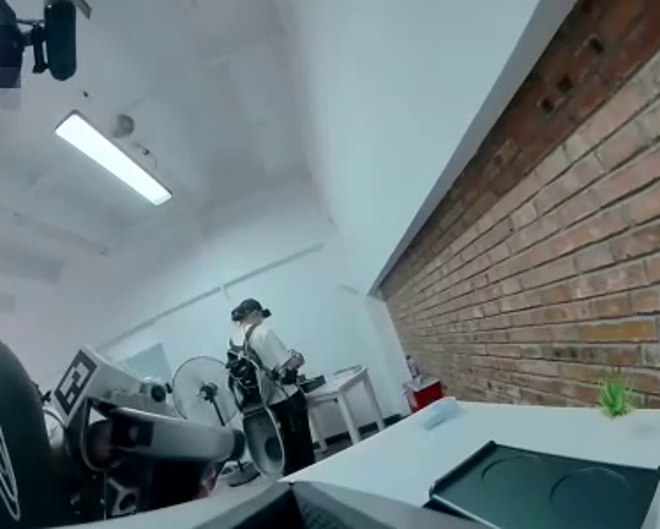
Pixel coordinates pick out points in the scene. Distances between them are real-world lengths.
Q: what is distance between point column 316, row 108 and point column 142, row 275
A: 2.58 m
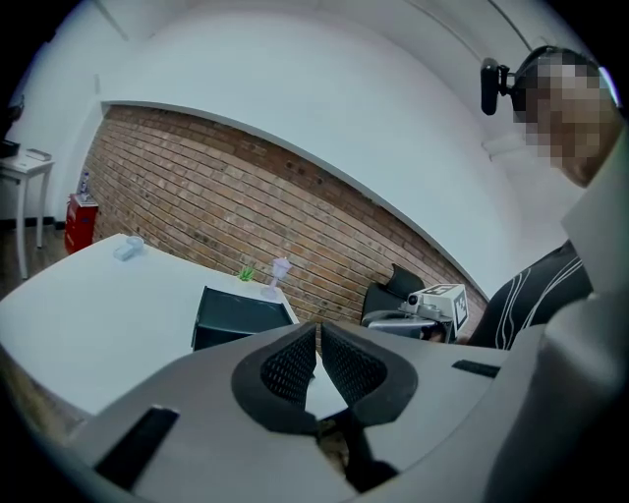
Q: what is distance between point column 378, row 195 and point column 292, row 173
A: 0.48 m
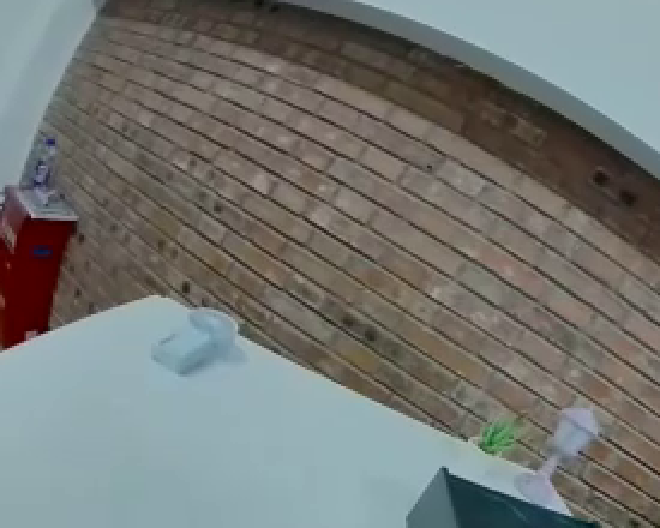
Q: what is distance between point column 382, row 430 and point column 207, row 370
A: 0.25 m
